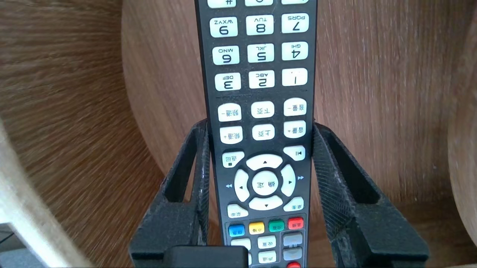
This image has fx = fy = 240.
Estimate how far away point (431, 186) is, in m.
0.211
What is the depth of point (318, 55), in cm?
16.9
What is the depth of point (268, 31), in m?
0.096
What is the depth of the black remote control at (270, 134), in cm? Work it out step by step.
True span ≈ 4.6 cm
Edges: (211, 134), (311, 134)
Apparent span = 311 - 211 = 100 px
Depth = focal length · true span / apparent span = 240 · 4.6 / 100 = 11.0 cm
